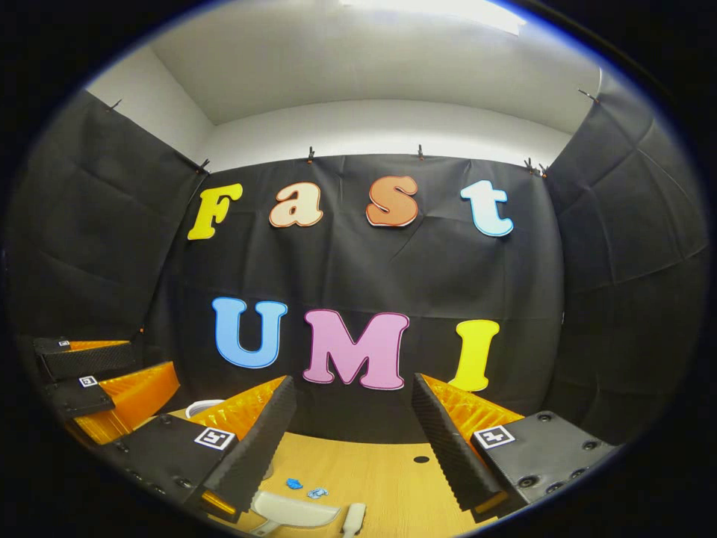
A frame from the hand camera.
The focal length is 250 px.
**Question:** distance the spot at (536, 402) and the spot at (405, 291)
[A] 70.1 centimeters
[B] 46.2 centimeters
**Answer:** [A] 70.1 centimeters

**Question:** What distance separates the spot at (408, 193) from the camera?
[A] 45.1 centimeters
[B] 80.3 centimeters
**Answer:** [B] 80.3 centimeters

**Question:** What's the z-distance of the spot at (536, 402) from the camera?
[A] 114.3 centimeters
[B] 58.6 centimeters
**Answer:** [B] 58.6 centimeters

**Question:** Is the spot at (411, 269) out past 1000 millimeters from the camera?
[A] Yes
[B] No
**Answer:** [B] No

